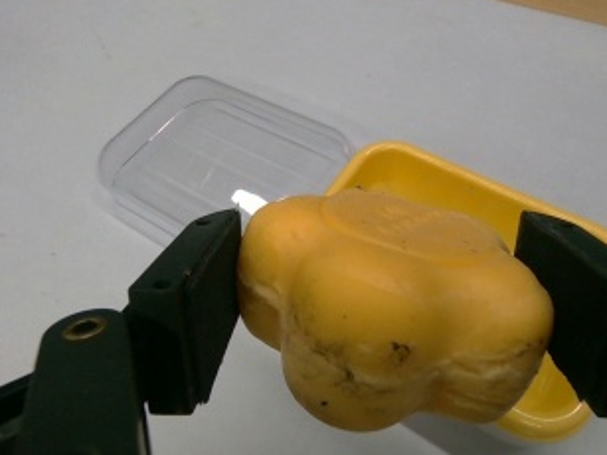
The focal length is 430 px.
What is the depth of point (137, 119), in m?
0.282
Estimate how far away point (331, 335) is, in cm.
6.8
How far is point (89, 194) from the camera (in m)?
0.251
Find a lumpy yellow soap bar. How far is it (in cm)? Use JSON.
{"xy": [396, 303], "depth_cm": 6.8}
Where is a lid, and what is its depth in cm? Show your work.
Pixel: (218, 151)
Edge pixels: (113, 193), (301, 116)
Size in the image = √((301 - 113)² + (193 - 116)²) = 203 px
Real size ≈ 12.2 cm
Distance = focal length × real size / size in the image = 430 × 12.2 / 203 = 25.8 cm
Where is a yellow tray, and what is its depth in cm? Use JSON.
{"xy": [396, 169], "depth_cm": 21.4}
